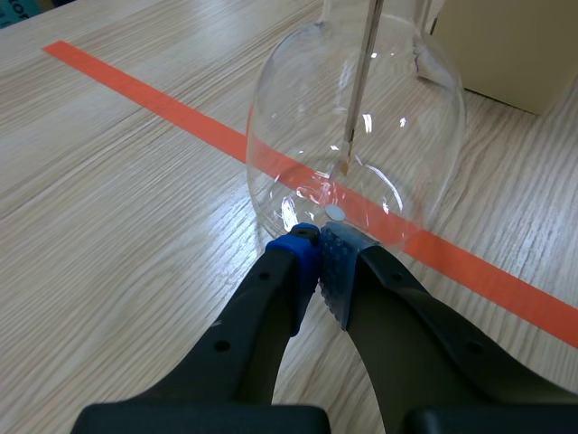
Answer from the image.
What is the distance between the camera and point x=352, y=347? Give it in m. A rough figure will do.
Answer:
0.15 metres
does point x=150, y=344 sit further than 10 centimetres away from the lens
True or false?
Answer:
true
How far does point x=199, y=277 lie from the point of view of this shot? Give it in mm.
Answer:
174 millimetres
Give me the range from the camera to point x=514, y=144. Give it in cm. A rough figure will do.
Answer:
23 centimetres
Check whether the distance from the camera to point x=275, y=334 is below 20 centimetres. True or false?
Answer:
true
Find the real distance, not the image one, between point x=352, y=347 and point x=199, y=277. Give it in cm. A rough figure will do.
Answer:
8 centimetres
